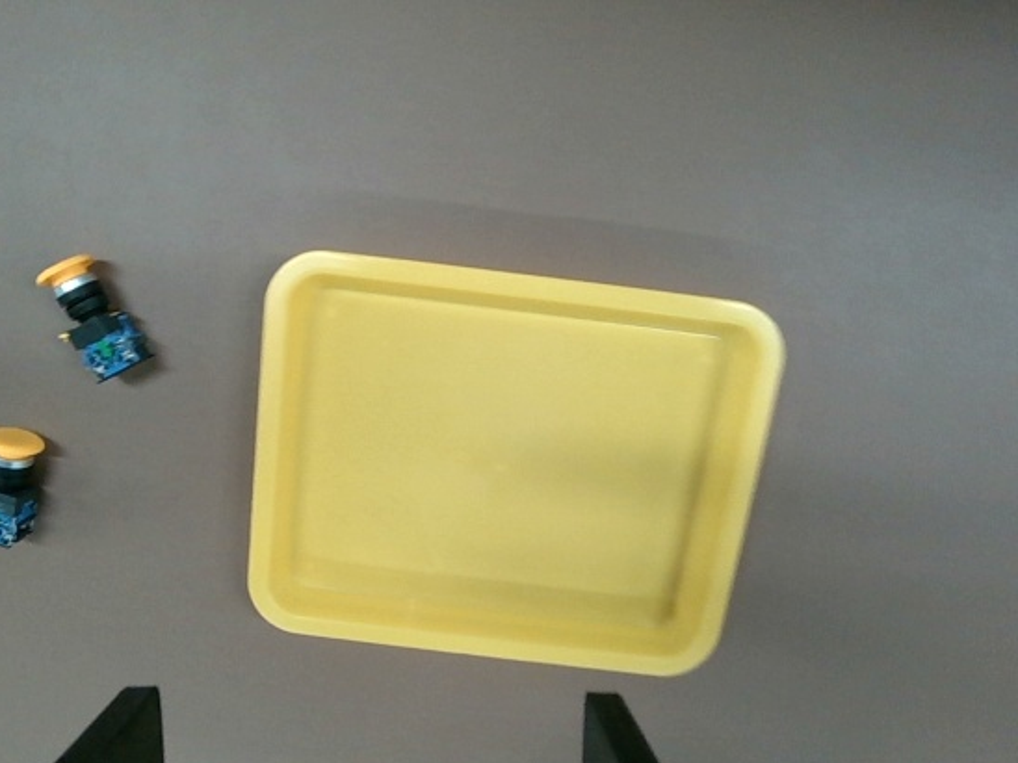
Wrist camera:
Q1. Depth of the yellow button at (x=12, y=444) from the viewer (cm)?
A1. 48.3 centimetres

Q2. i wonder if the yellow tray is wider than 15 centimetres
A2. yes

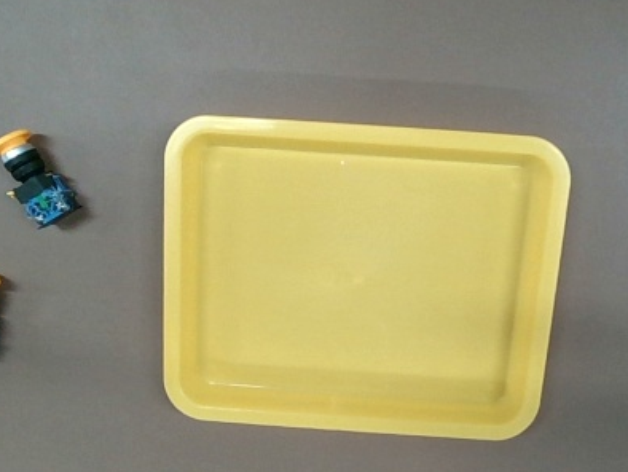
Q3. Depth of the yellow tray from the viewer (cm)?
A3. 54.7 centimetres

